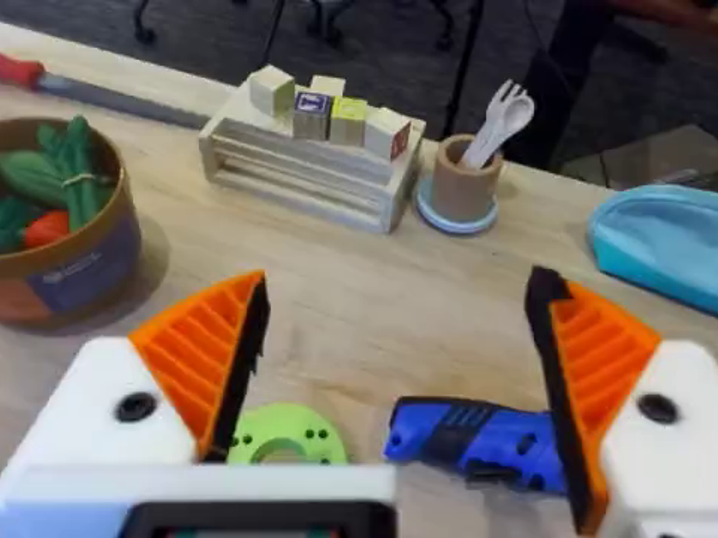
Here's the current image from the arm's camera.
Q1. Tell me the distance from the viewpoint to the spot at [510, 372]. (in meters) Leave out the unit.
A1. 0.42

Q2. Can you tell how far the spot at [307, 181] is from the camera? (in meters) Leave out the unit.
A2. 0.51

Q3. What distance separates the spot at [8, 21] from the camera? (in meters) Leave out the unit.
A3. 2.14

Q4. How much farther into the scene does the spot at [311, 59] lie than the spot at [468, 242]? (in meters) Leave out the unit.
A4. 1.64

Q5. What is the depth value of the spot at [702, 76]? (in meters) Leave out the unit.
A5. 2.23

Q6. distance camera the spot at [184, 36]
(in meters) Leave out the unit.
A6. 2.17

Q7. how far is the spot at [184, 36] from the spot at [311, 59] in real life
(in meters) Leave out the unit.
A7. 0.51

Q8. The spot at [307, 181] to the spot at [510, 372], how far? (in meters) Leave out the unit.
A8. 0.25

